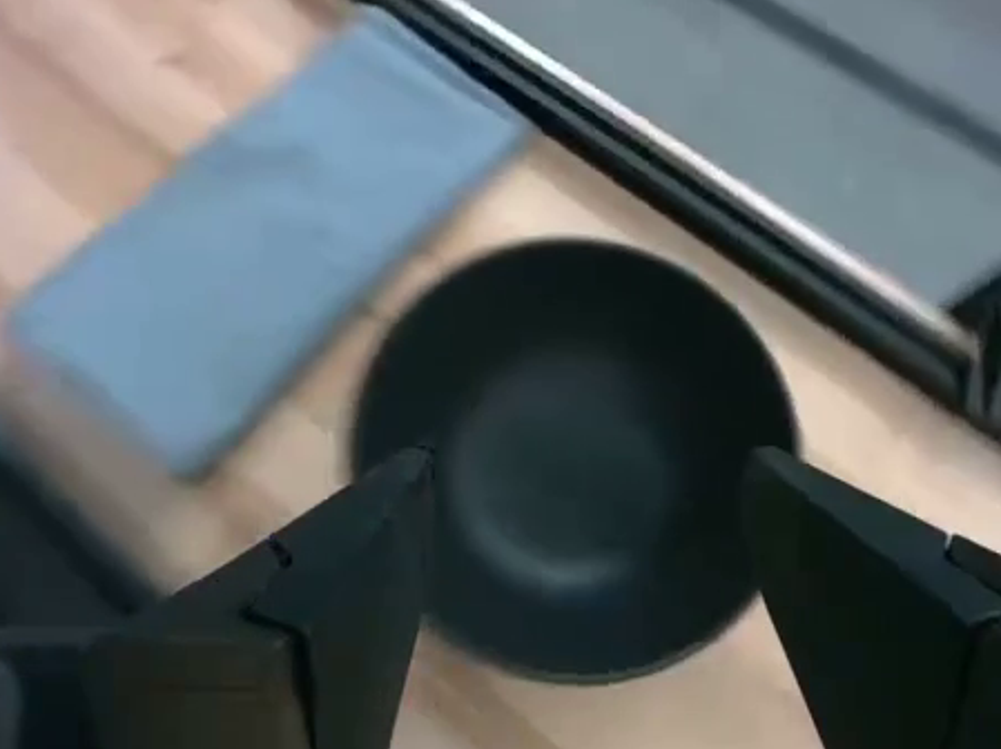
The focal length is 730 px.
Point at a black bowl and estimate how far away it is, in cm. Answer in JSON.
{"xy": [576, 489], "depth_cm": 28.9}
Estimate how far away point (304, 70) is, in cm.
36.7
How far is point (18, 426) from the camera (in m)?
0.304
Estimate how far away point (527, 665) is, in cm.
21.5
